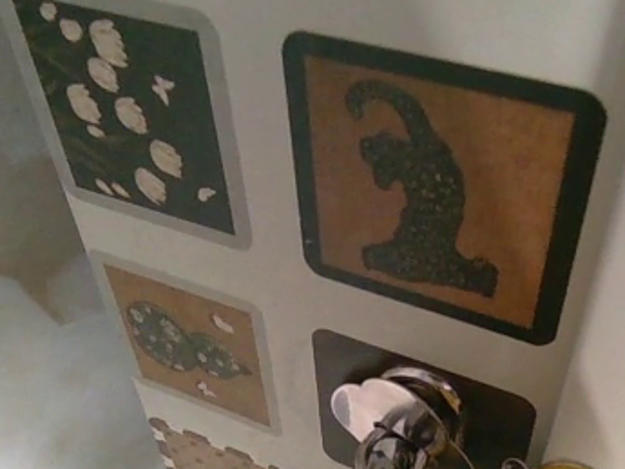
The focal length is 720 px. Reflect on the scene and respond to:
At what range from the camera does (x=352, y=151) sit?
2.76 inches

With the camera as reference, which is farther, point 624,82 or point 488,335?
point 488,335

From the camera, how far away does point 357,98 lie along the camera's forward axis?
2.61 inches

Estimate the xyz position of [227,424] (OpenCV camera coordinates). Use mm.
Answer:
(-13, 30, 113)

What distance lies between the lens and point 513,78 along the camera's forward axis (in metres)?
0.057

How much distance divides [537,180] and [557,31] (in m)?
0.013

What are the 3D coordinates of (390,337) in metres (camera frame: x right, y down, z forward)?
(0.009, 0.012, 0.082)

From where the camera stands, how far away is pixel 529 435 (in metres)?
0.078

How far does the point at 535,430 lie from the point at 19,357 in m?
0.099

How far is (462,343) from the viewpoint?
0.077 meters

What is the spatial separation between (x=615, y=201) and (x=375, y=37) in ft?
0.081

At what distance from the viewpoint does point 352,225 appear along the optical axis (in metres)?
0.076

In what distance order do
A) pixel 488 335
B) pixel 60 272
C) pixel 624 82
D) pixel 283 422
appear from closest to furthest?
1. pixel 624 82
2. pixel 488 335
3. pixel 283 422
4. pixel 60 272

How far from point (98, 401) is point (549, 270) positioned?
119mm

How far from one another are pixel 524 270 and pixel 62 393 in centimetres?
11.2

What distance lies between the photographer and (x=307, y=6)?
6.3cm

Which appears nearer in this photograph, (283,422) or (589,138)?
(589,138)

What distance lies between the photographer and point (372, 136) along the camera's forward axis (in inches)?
2.68

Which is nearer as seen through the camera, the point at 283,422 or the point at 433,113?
the point at 433,113

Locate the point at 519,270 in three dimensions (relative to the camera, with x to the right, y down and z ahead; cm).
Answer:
(2.0, 0.3, 6.8)

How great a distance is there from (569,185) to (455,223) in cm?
1.2

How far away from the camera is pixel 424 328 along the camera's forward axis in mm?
78

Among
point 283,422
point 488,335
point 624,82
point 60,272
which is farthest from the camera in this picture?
point 60,272
